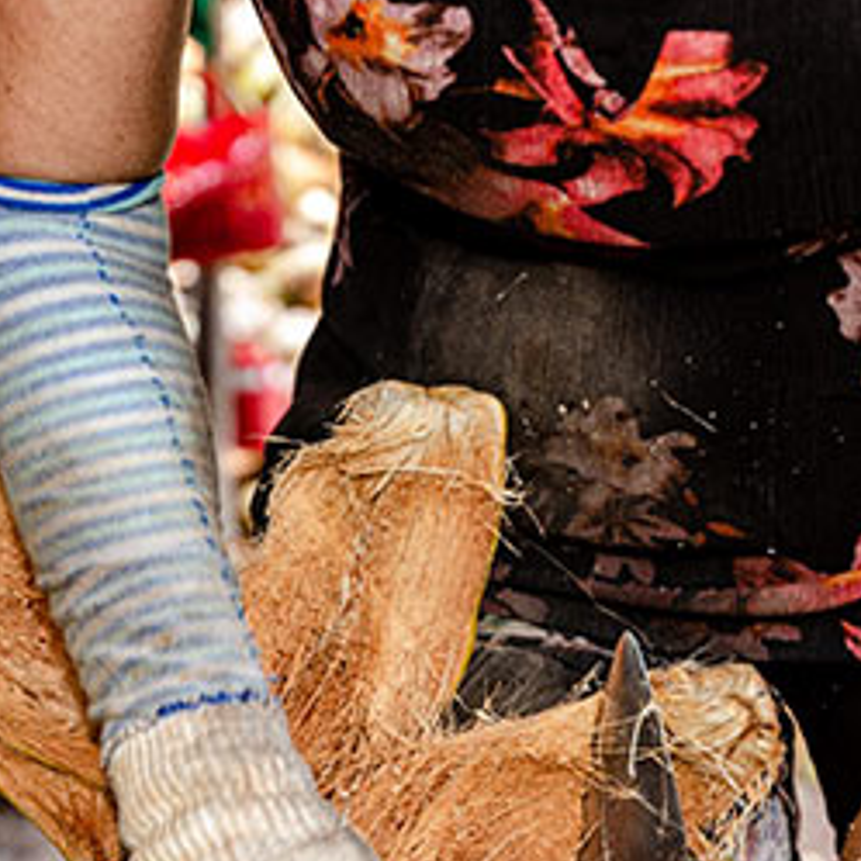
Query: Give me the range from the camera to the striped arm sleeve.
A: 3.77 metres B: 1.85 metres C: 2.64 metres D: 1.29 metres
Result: D
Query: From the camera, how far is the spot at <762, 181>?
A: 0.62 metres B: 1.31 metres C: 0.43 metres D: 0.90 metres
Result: B
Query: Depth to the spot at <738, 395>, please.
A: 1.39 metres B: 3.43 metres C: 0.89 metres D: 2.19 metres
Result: A
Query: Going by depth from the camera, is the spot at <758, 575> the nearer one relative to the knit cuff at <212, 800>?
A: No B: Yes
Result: A
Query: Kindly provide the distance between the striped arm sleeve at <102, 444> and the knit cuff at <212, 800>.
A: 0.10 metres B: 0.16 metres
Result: B
